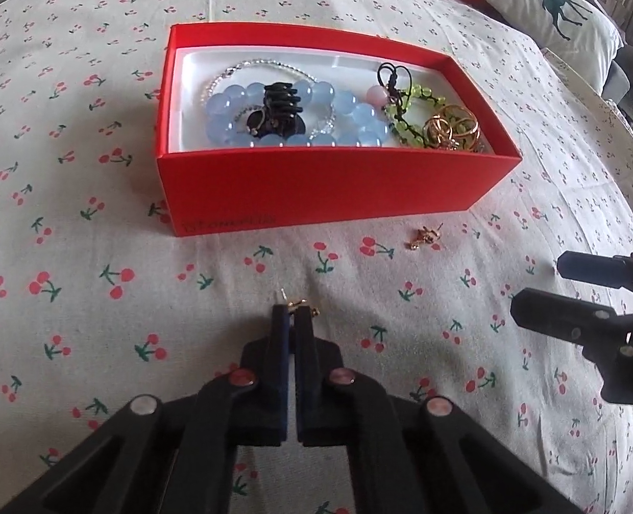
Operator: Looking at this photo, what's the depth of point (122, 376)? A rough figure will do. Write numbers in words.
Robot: nine centimetres
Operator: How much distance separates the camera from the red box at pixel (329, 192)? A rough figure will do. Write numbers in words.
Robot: thirteen centimetres
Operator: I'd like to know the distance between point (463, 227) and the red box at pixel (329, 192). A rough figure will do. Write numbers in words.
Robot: ten centimetres
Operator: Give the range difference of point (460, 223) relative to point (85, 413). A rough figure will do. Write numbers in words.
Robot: ten centimetres
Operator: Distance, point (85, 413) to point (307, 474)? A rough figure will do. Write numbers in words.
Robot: eight centimetres
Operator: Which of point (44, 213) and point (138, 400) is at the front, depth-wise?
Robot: point (138, 400)
